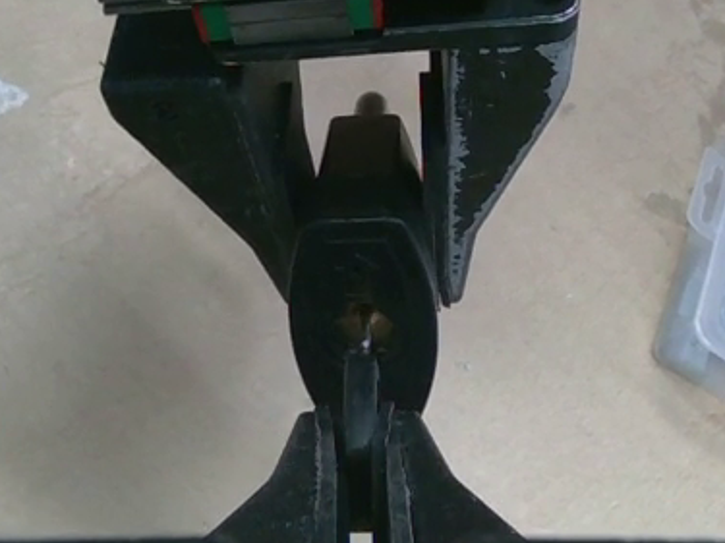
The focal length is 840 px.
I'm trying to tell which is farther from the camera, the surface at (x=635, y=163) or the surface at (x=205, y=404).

The surface at (x=635, y=163)

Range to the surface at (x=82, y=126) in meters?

0.29 m

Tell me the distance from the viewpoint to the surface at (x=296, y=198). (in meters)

0.17 m

